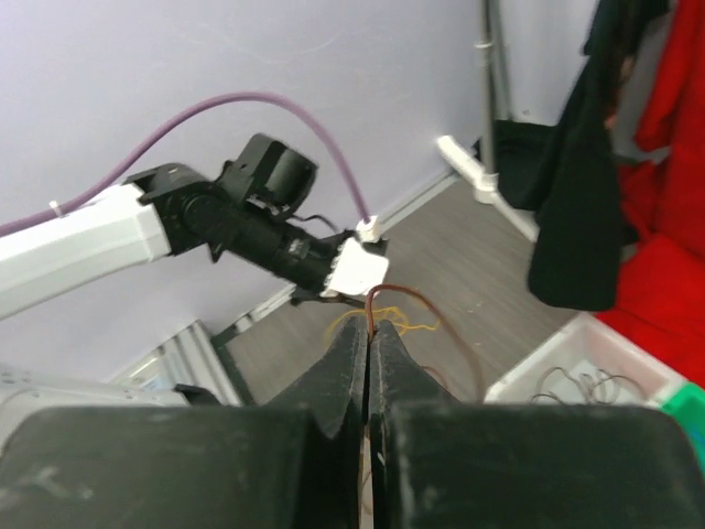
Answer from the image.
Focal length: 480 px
In this picture, how far from the camera is the point at (481, 36), in centimetres?
=> 84.6
Estimate the distance between the camera and the point at (647, 79). [centimetres]
=> 53.1
What's the range from the camera to the point at (34, 455), in centimetres?
=> 3.3
Can you tell if the point at (577, 99) is more than 52 cm away from the camera? Return a boolean.
=> false
What distance is the point at (453, 57) from the camera at, in centimetres?
=> 85.3
Now determine: the point at (659, 285) or the point at (333, 305), which is farther from the camera?
=> point at (333, 305)
